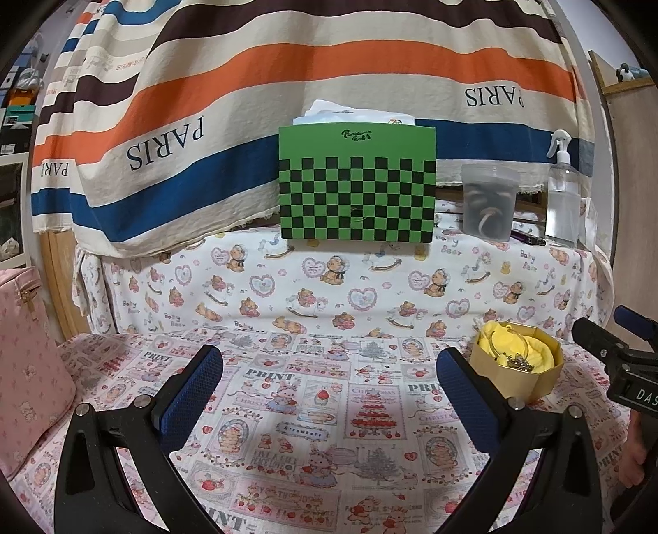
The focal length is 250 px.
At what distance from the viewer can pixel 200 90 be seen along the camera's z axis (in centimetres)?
24.5

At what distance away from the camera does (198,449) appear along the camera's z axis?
5.94 inches

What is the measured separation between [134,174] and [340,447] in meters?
0.394

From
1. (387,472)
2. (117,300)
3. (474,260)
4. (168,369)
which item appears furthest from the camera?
(117,300)

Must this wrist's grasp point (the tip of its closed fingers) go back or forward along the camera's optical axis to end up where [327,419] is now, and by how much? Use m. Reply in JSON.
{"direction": "forward", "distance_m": 0.068}

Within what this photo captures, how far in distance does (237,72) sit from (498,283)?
45.4 centimetres

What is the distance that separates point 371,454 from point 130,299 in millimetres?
473

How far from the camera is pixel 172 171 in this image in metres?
0.276

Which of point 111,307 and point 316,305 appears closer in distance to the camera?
point 316,305

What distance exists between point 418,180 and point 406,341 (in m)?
0.204

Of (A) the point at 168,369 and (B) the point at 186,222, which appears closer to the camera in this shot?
(A) the point at 168,369

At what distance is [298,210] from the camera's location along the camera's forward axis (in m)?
0.272

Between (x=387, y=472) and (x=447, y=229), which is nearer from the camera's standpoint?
(x=387, y=472)

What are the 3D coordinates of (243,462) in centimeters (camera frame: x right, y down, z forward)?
(-6.4, 14.5, 14.6)

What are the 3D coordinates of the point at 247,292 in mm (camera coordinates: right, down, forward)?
(-109, 25, 333)

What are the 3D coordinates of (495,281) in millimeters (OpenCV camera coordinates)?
(231, 10, 292)

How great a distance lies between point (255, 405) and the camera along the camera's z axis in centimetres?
20.7

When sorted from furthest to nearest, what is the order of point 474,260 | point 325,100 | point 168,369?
point 325,100
point 474,260
point 168,369

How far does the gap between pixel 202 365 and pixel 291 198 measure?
221 millimetres

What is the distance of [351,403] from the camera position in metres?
0.218

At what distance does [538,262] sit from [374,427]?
0.309 meters

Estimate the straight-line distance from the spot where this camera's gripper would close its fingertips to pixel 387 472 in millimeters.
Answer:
121

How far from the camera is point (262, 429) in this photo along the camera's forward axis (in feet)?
0.594

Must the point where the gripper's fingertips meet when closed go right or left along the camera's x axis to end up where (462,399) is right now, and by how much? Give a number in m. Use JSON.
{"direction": "right", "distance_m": 0.048}

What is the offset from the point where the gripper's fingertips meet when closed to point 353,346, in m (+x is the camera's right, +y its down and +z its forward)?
(0.033, 0.058, 0.181)

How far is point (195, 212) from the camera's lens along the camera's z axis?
30.0 centimetres

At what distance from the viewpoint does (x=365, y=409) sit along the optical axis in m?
0.211
